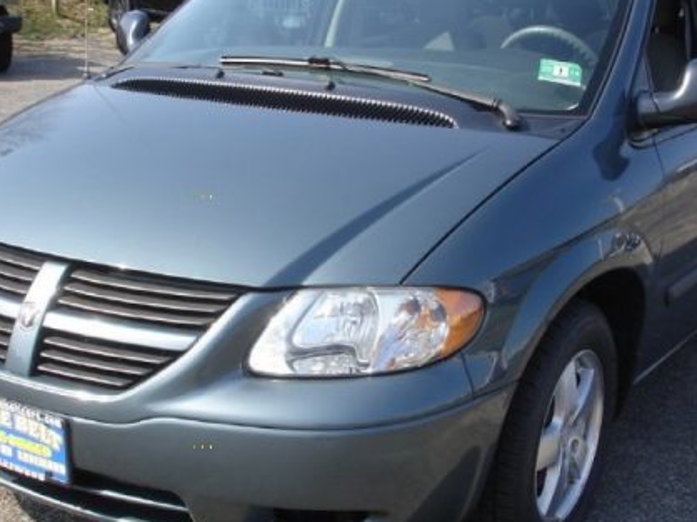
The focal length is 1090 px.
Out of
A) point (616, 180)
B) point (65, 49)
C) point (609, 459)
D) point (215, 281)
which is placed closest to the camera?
point (215, 281)

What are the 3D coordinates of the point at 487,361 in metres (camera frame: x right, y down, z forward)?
(0.32, 0.23, 2.54)

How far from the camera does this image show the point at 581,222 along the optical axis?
2.87m

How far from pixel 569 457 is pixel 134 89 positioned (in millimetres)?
1767

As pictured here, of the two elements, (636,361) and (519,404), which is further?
(636,361)

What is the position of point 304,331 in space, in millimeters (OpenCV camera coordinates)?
(-98, 155, 2428)

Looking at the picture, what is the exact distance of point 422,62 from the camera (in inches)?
136

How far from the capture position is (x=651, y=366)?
3609 mm

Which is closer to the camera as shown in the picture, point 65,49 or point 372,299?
point 372,299

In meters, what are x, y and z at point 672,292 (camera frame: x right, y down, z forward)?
(1.06, 0.10, 3.52)

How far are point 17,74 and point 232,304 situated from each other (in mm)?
12078

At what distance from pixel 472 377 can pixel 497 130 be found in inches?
32.6

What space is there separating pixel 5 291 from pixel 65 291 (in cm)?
20

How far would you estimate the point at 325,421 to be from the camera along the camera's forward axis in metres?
2.36

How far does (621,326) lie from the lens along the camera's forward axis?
11.1 ft

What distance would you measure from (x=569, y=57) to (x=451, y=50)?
379mm

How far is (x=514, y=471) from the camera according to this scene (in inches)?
107

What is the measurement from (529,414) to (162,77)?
1662mm

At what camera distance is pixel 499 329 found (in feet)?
8.41

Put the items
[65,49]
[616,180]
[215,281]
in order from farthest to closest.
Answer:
[65,49] > [616,180] > [215,281]

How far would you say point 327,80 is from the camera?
3395 millimetres

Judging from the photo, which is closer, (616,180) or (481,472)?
(481,472)

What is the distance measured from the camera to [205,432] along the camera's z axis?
7.86 ft
